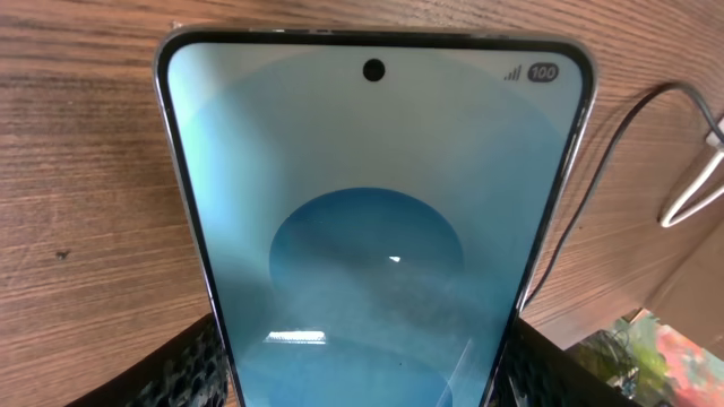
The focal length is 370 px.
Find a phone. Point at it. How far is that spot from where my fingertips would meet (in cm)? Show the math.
Where the fingertips would meet: pixel (359, 334), depth: about 9.5 cm
Phone: pixel (373, 145), depth: about 6.1 cm
Forward = object depth - fingertip depth = 6.1 - 9.5 = -3.4 cm
Right of the fingertips: about 0.3 cm
Down from the fingertips: about -4.4 cm
Straight-line distance = sqrt(forward^2 + right^2 + down^2) = sqrt((-3.4)^2 + 0.3^2 + (-4.4)^2) = 5.6 cm
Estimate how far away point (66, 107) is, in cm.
8.3
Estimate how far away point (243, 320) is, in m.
0.079
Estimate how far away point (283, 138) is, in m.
0.060
